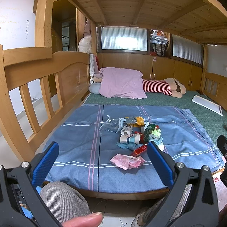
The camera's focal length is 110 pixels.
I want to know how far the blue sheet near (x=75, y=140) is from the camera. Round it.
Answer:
52 centimeters
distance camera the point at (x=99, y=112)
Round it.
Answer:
79 centimeters
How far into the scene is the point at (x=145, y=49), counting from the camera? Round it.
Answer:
140 centimeters
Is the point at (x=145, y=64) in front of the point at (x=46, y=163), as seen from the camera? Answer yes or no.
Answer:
No
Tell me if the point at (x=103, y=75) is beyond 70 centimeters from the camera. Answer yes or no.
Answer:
Yes
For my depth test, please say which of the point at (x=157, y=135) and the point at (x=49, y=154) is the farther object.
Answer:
The point at (x=157, y=135)
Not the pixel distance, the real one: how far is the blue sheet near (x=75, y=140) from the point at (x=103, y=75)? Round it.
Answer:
79 centimeters
